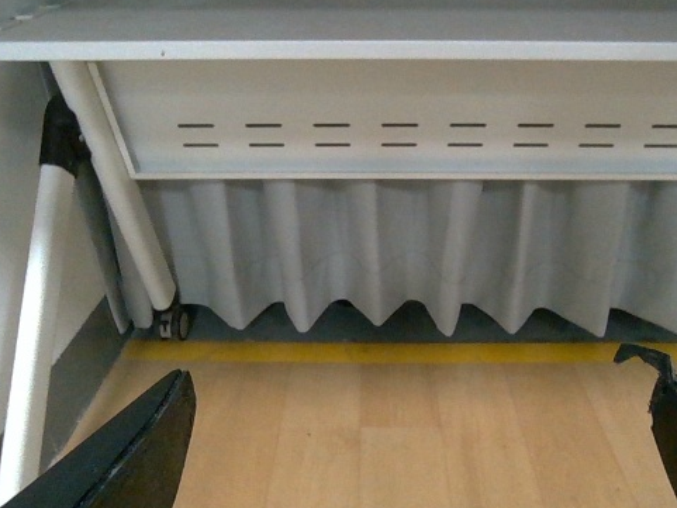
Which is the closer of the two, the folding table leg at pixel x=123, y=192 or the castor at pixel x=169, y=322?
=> the folding table leg
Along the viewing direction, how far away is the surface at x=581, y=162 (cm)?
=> ~77.3 centimeters
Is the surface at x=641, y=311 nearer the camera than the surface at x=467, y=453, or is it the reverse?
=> the surface at x=467, y=453
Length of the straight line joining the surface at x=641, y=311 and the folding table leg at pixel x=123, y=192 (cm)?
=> ~82.5 centimeters
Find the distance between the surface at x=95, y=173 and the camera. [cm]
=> ~84.9 centimeters
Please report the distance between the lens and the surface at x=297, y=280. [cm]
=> ~89.7 centimeters
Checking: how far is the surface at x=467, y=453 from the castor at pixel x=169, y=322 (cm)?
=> ~52.3 centimeters
